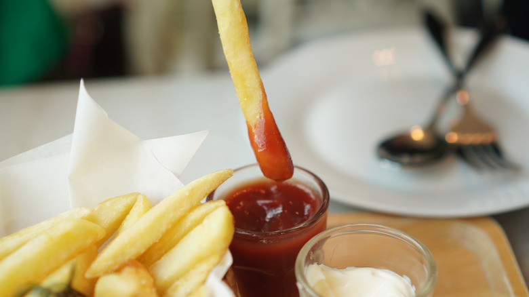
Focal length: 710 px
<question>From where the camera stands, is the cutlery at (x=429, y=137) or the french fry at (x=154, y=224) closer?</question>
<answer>french fry</answer>
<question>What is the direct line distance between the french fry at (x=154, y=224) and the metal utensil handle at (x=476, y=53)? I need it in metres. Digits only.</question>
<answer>0.394</answer>
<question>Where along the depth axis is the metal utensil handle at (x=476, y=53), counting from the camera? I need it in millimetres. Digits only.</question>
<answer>610</answer>
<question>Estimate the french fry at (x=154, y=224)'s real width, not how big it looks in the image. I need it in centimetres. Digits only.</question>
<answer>1.2</answer>
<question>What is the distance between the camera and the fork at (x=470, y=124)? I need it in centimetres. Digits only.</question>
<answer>53.4</answer>
